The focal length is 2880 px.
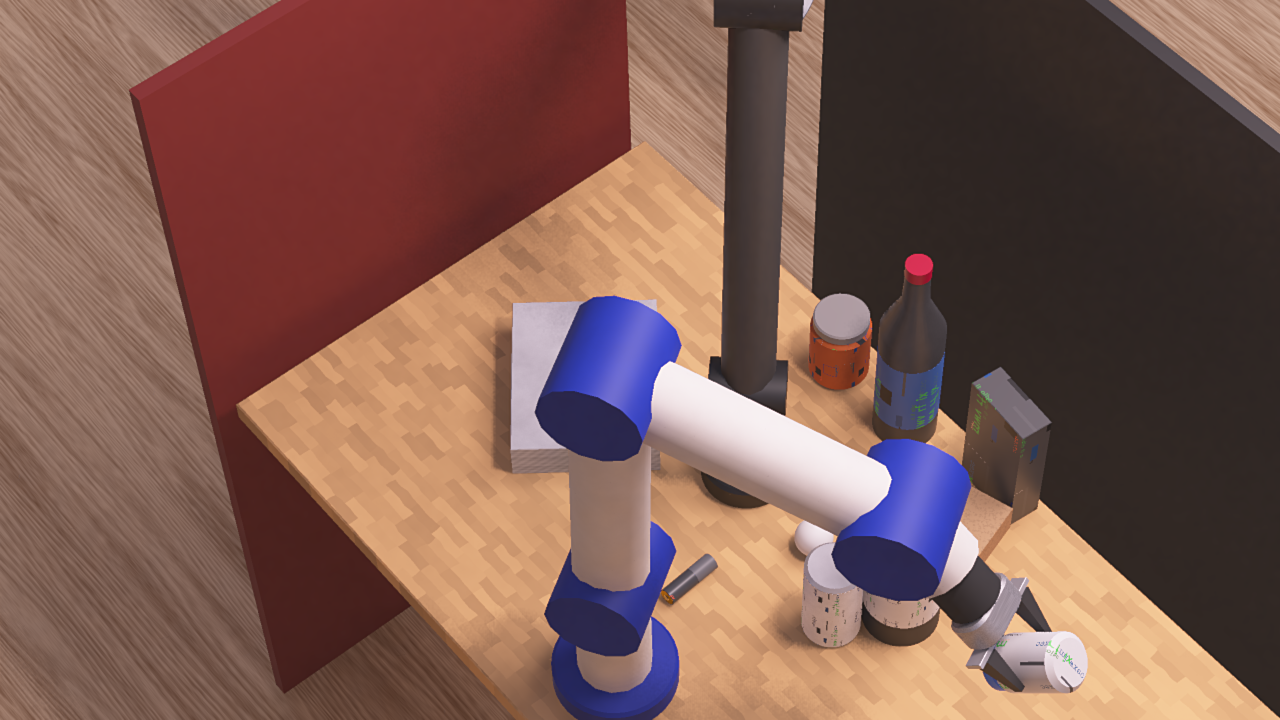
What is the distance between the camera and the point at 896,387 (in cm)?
326.1

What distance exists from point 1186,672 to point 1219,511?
0.507 meters

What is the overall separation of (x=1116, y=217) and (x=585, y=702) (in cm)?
89.4

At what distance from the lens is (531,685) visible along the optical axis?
3.180m

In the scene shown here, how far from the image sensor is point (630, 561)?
292.4 centimetres

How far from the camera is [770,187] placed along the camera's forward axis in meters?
2.986

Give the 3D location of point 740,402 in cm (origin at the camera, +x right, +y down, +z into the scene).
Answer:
(9.5, 4.0, 272.3)

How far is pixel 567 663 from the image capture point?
315.5cm

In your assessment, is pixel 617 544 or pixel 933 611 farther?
pixel 933 611

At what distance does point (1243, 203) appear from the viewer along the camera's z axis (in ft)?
10.581

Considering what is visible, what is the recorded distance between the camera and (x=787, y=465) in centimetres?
271.5

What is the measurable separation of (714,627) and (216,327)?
2.244 feet

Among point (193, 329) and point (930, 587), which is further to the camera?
point (193, 329)

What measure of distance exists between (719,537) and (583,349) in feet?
2.151

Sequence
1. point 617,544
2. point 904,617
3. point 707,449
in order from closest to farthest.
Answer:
1. point 707,449
2. point 617,544
3. point 904,617

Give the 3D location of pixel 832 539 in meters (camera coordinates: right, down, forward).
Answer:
(0.217, 0.203, 3.252)

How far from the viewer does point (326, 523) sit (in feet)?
12.492
